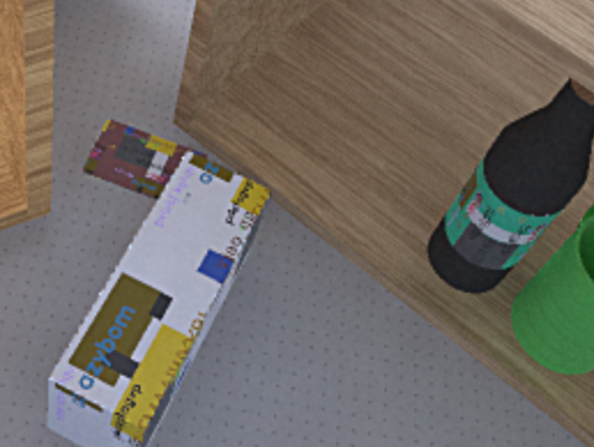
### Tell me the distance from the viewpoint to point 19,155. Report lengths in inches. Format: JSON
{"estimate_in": 26}

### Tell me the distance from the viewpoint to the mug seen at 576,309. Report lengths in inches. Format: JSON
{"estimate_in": 26}

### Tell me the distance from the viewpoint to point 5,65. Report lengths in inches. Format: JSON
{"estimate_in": 24}

